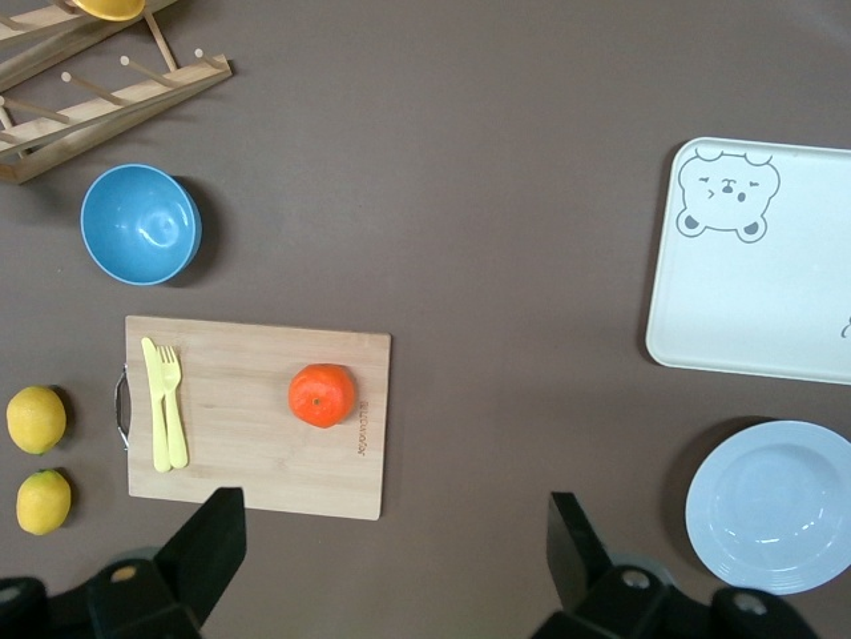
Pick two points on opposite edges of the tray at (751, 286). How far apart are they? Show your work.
True size ~ 26.8 cm
Edges: (747, 373), (768, 144)
Apparent size = sqrt((768 - 747)**2 + (373 - 144)**2) = 230 px
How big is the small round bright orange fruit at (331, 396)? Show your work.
True size ~ 7.5 cm
Edges: (289, 396), (355, 396)
Apparent size = 355 - 289 = 66 px
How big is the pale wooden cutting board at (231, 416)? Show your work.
True size ~ 32.5 cm
Edges: (132, 409), (384, 427)
Apparent size = sqrt((384 - 132)**2 + (427 - 409)**2) = 253 px
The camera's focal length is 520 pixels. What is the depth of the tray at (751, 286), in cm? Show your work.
Distance = focal length * true size / apparent size = 520 * 26.8 / 230 = 60.6 cm
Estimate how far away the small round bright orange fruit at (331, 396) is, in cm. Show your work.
Distance = focal length * true size / apparent size = 520 * 7.5 / 66 = 59.1 cm
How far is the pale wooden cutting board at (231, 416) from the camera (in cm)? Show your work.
Distance = focal length * true size / apparent size = 520 * 32.5 / 253 = 66.8 cm
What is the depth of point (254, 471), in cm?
65.7
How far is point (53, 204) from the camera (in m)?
0.638
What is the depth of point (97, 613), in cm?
9.5
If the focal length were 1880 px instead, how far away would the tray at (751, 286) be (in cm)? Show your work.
Distance = focal length * true size / apparent size = 1880 * 26.8 / 230 = 219.1 cm
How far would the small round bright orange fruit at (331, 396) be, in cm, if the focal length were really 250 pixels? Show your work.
Distance = focal length * true size / apparent size = 250 * 7.5 / 66 = 28.4 cm
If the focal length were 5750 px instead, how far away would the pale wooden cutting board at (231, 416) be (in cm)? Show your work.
Distance = focal length * true size / apparent size = 5750 * 32.5 / 253 = 738.6 cm
